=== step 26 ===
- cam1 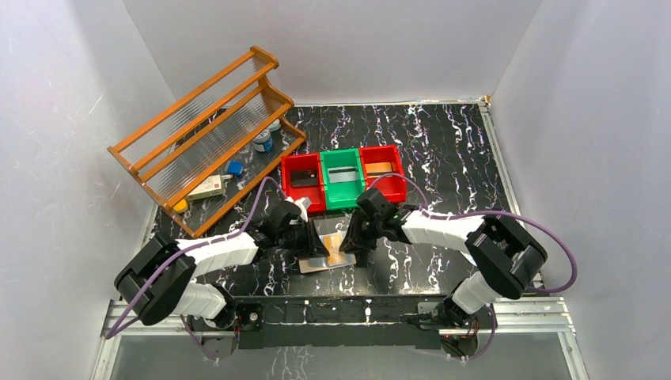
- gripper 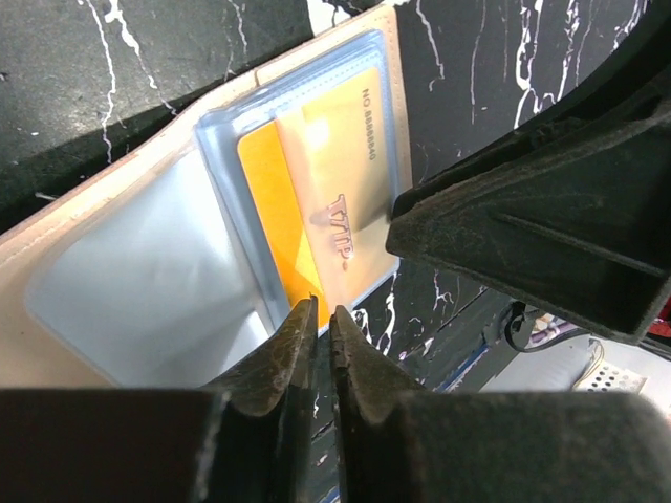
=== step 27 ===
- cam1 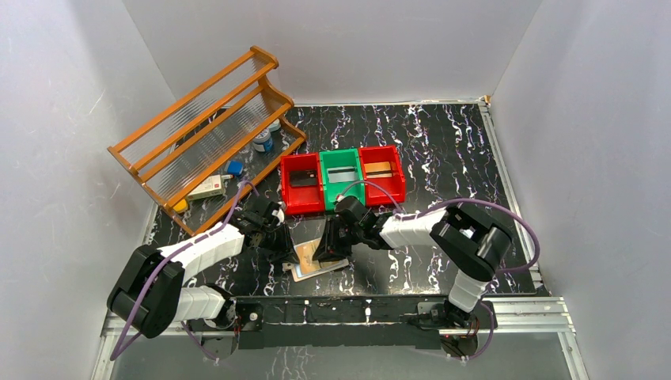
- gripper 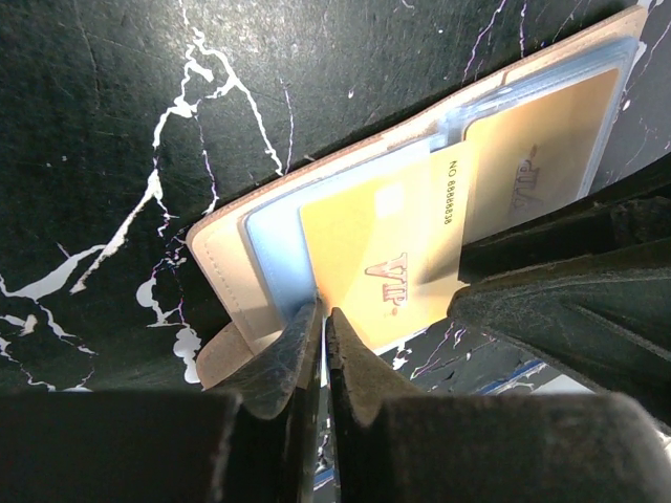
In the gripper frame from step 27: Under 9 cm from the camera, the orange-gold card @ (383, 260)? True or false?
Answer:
False
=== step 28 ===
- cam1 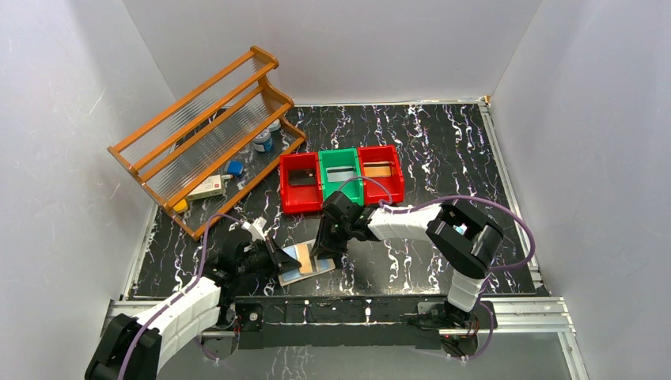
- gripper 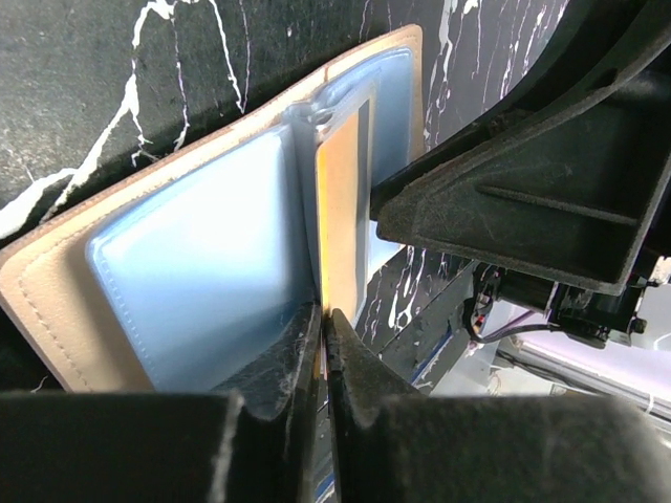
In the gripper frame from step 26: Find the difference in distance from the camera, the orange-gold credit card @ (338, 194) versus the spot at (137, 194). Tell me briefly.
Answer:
3.2 cm.
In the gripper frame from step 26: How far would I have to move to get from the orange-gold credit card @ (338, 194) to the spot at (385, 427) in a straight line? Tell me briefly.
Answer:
Somewhere around 10.9 cm.
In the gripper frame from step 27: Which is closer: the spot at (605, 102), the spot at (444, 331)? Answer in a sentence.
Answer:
That would be the spot at (605, 102).
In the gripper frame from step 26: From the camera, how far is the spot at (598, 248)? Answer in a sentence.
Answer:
That's 12.9 cm.
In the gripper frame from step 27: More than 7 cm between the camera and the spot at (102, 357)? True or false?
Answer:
True
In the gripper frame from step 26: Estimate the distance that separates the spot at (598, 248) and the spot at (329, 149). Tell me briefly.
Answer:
Best guess: 8.2 cm.
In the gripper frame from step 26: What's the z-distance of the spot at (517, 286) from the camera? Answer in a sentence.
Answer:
I'd estimate 14.4 cm.
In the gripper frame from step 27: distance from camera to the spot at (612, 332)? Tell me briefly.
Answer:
Looks like 13.8 cm.
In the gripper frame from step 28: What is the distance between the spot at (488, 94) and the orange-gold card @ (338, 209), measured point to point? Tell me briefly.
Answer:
roughly 20.5 cm
